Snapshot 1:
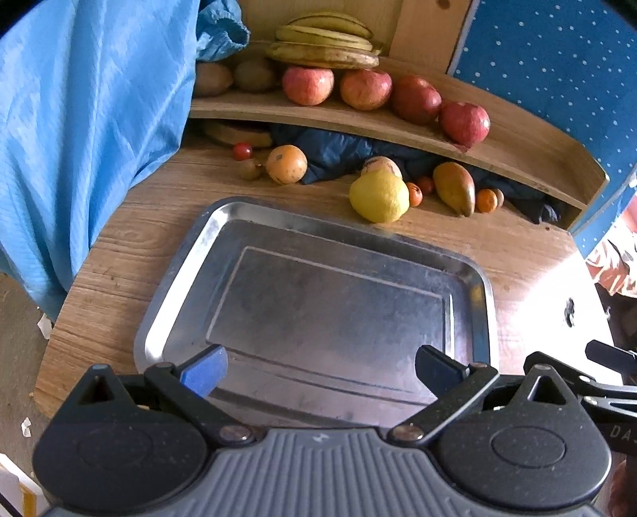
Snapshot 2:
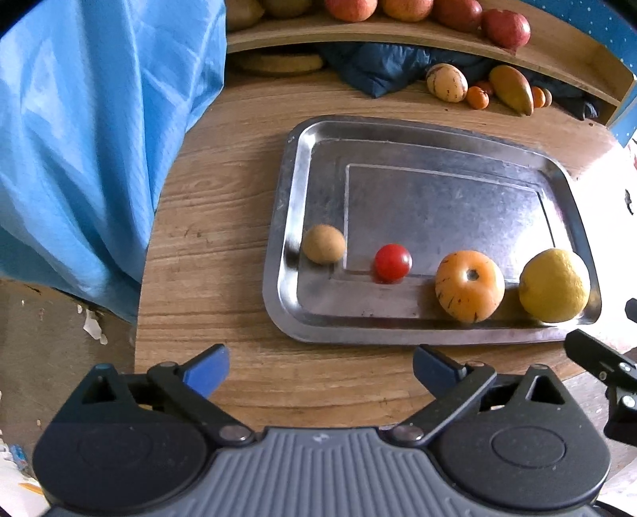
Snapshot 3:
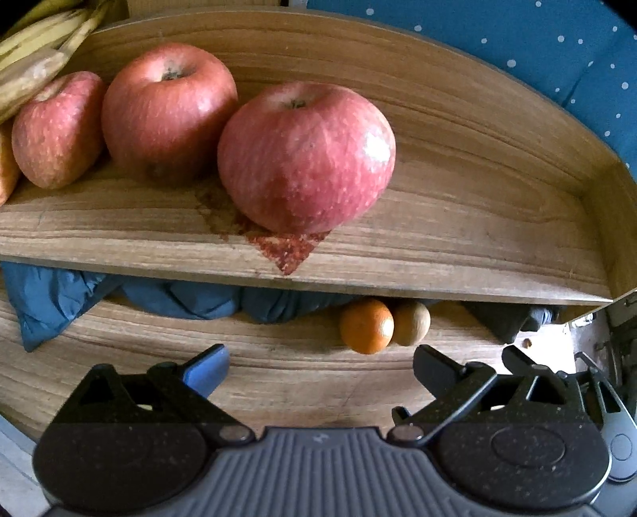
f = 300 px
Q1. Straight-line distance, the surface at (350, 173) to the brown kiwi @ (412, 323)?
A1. 11.0 cm

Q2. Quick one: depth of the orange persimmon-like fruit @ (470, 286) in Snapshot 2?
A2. About 16.7 cm.

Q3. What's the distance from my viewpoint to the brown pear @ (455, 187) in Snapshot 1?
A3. I'd say 35.1 cm.

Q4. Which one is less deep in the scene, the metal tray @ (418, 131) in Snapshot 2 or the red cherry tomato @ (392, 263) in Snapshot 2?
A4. That would be the red cherry tomato.

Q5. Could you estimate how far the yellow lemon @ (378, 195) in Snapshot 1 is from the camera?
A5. Depth: 30.8 cm.

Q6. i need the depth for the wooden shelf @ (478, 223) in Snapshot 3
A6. The depth is 15.3 cm.

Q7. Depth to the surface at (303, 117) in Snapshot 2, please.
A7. The depth is 28.1 cm.

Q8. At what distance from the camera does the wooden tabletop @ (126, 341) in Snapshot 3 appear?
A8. It's 15.6 cm away.

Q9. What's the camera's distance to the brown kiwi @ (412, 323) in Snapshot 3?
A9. It's roughly 16.9 cm from the lens.

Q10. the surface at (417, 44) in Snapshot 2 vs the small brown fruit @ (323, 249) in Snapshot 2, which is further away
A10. That would be the surface at (417, 44) in Snapshot 2.

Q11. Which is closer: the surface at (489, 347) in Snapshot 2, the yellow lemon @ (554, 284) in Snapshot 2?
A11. Should be the yellow lemon @ (554, 284) in Snapshot 2.

